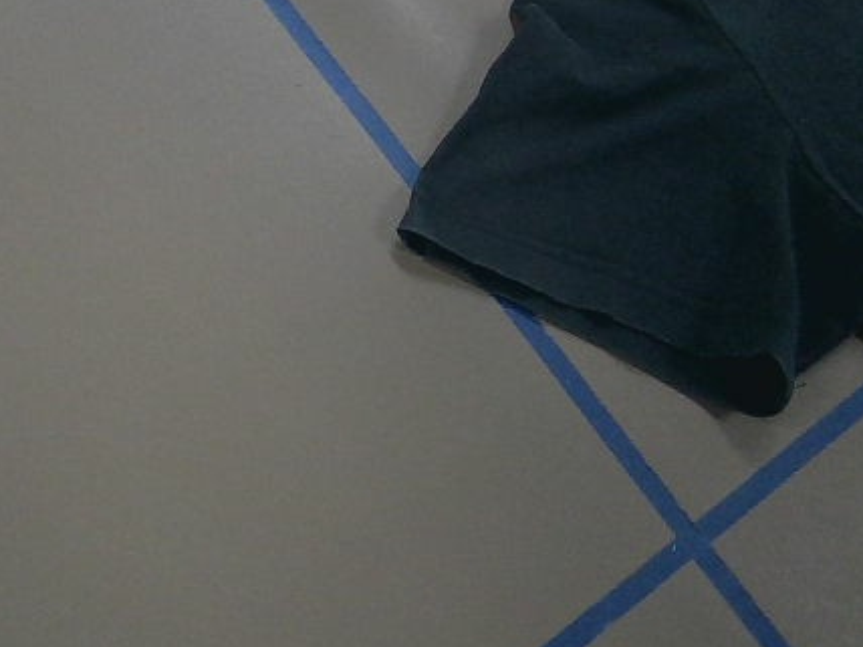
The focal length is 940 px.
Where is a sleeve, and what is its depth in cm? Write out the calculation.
Location: (622, 188)
Edges: (492, 66), (848, 247)
Size in the image = √((848 − 492)² + (247 − 66)²) = 399 px
Physical size ≈ 17.7 cm
Distance = focal length × physical size ÷ size in the image = 940 × 17.7 ÷ 399 = 41.7 cm
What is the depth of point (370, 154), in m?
0.425
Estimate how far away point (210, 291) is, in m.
0.398
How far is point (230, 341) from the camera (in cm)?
39.1
